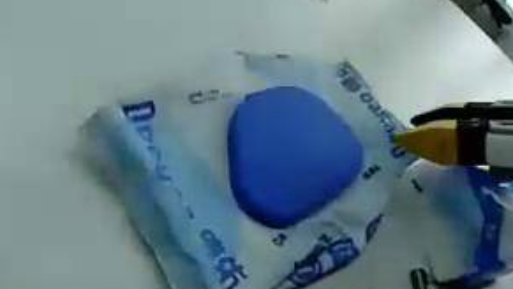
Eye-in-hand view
### Before I do anything, I need to know how wide the blue-and-white wet wipes pack at pixel (156, 141) is. No need to be exact.
Roughly 15 cm

### Report the depth value at the blue-and-white wet wipes pack at pixel (156, 141). No need to be exact.
Roughly 18 cm

